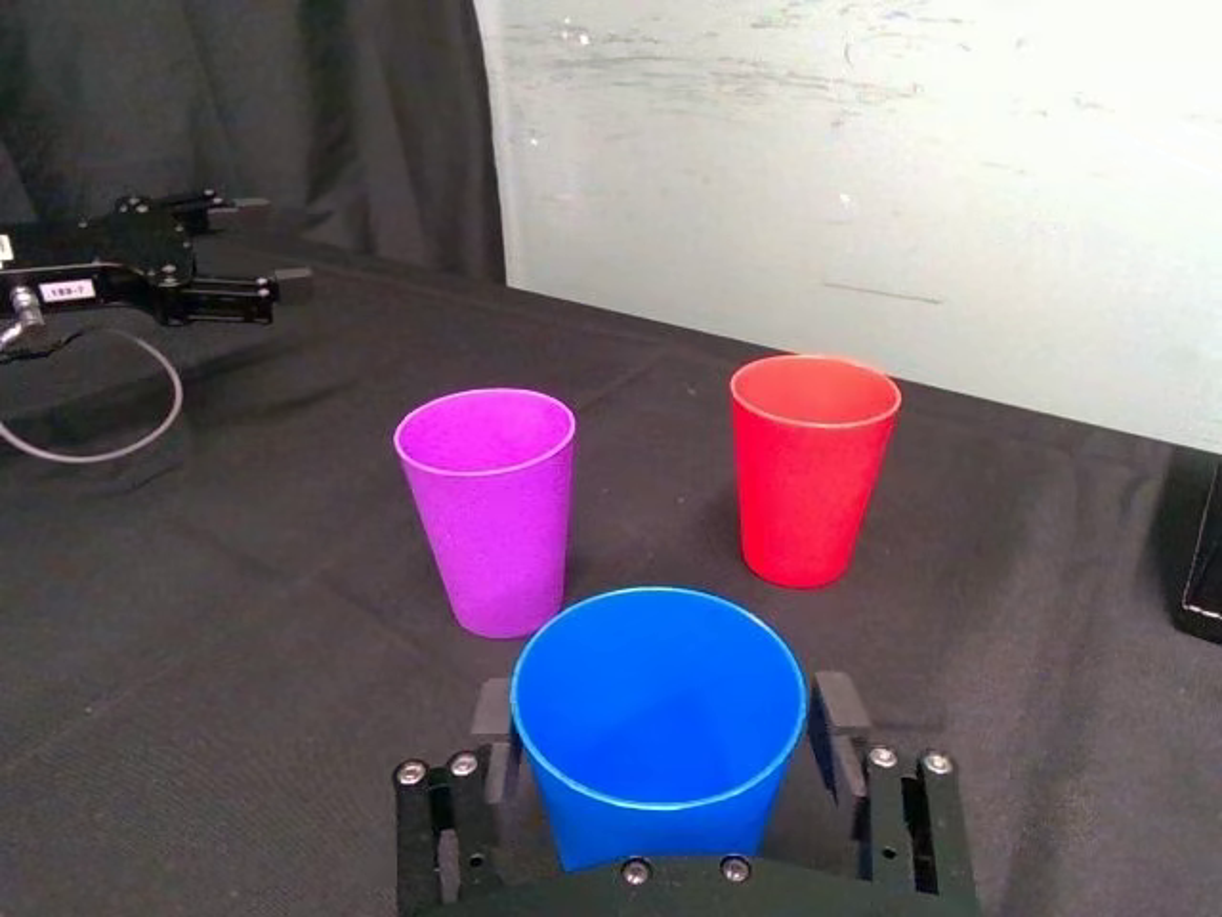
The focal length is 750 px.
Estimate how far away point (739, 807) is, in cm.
14.7
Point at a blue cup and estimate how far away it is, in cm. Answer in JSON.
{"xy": [659, 698], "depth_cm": 19.0}
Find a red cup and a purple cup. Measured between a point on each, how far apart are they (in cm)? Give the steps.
Red cup: at (829, 392), depth ≈ 31.8 cm
Purple cup: at (485, 453), depth ≈ 30.2 cm
Difference across the image ≈ 14.5 cm
Depth difference = 31.8 − 30.2 = 1.6 cm
Distance = √(difference across the image² + depth difference²) = √(14.5² + 1.6²) = 14.6 cm
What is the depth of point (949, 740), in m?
0.246
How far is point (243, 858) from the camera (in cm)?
21.5
